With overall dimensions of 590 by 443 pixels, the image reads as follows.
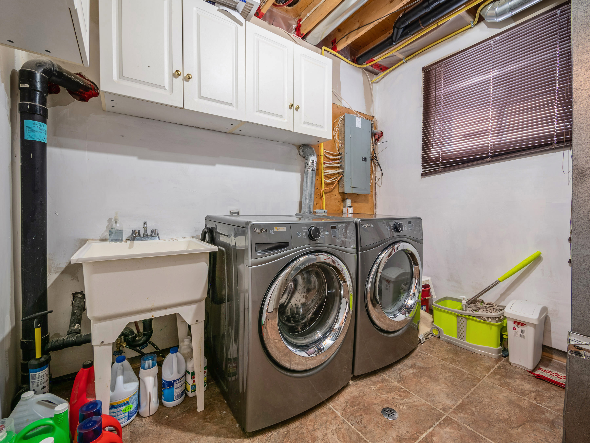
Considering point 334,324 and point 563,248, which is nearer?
point 334,324

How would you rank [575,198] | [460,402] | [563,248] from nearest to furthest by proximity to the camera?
1. [575,198]
2. [460,402]
3. [563,248]

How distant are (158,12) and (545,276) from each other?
317 cm

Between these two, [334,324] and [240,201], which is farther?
[240,201]

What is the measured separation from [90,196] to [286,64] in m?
1.66

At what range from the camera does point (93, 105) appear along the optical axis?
167cm

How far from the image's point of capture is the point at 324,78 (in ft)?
7.30

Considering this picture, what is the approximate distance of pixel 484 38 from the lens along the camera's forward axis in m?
2.30

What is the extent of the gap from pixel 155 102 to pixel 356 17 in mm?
2169

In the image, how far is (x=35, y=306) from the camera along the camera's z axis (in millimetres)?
1335

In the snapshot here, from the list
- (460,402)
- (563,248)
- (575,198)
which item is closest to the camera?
(575,198)

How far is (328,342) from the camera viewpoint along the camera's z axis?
4.69 feet

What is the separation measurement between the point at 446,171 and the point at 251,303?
2.38 metres

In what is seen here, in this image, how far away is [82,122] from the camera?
1.64m

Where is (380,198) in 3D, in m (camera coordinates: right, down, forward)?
(1.08, -0.29, 3.25)

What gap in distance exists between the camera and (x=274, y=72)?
194cm

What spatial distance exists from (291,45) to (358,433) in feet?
8.39

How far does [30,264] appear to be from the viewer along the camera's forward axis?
1317 millimetres

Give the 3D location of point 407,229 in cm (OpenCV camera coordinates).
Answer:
(81, 6, 186)

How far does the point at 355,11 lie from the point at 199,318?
8.91 ft

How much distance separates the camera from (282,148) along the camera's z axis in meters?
2.47

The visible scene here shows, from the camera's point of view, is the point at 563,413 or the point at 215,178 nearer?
the point at 563,413

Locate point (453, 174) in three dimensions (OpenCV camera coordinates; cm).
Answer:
(155, -45, 252)
